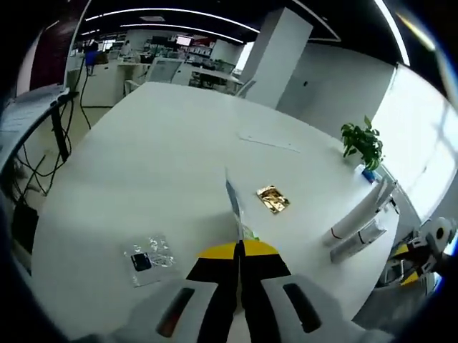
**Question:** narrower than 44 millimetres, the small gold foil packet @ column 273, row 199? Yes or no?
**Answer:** No.

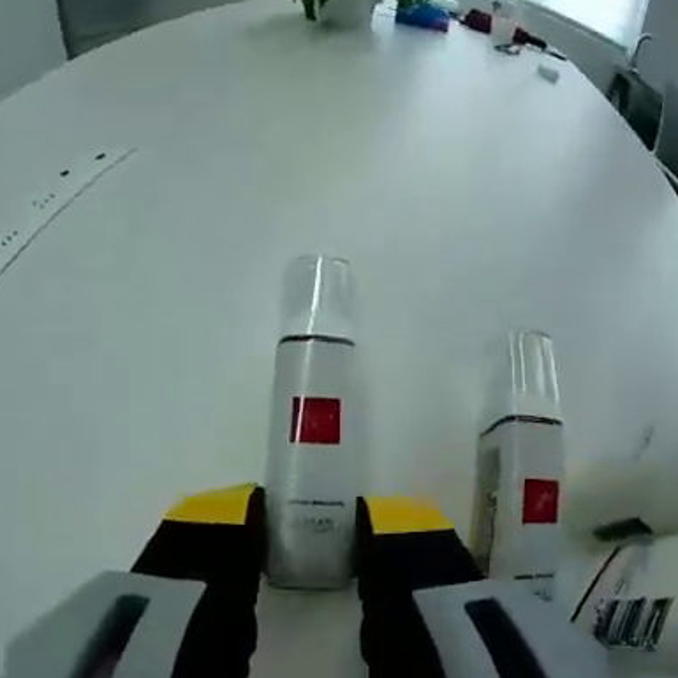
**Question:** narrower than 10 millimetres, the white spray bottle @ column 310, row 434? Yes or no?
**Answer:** No.

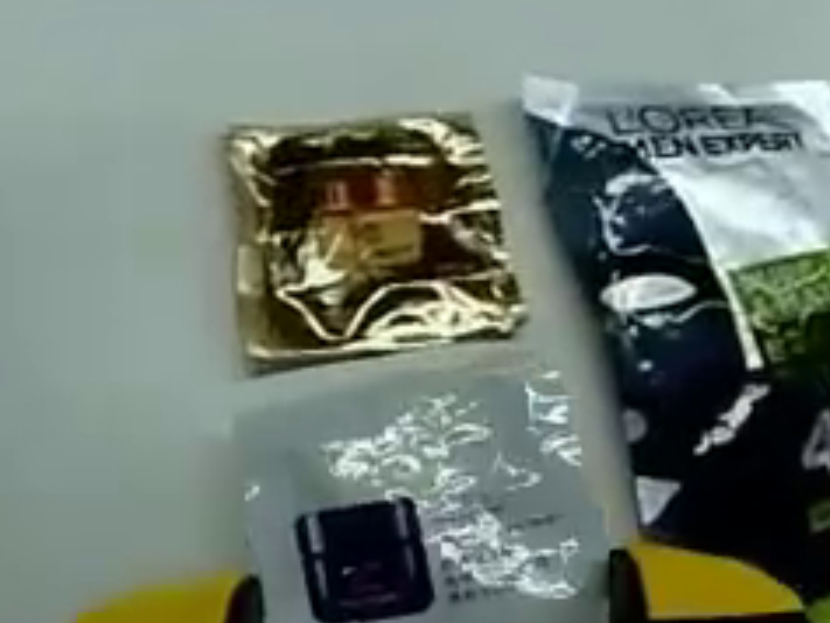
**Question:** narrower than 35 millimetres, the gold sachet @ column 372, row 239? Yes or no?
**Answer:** No.

